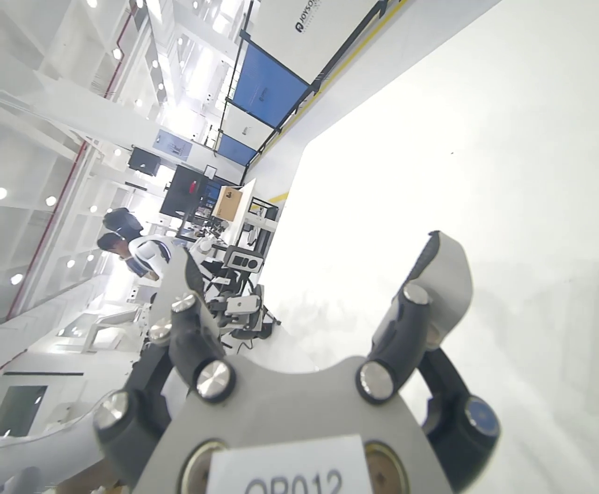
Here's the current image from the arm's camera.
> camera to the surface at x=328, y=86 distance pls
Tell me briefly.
The camera is separated from the surface at x=328, y=86 by 2.565 metres.
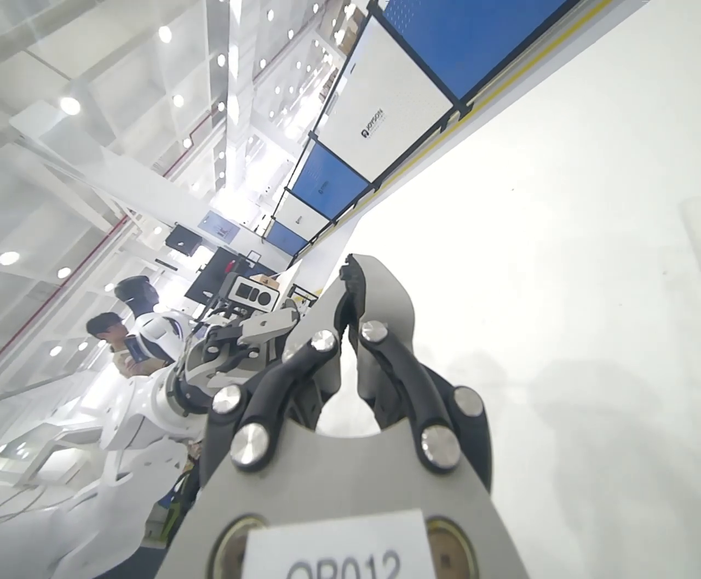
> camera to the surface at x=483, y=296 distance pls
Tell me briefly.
The camera is separated from the surface at x=483, y=296 by 0.261 metres.
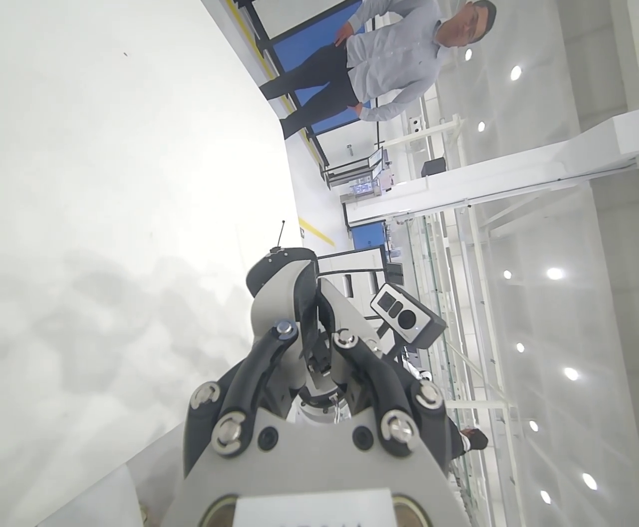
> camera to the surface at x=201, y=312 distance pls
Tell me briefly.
The camera is separated from the surface at x=201, y=312 by 0.256 metres.
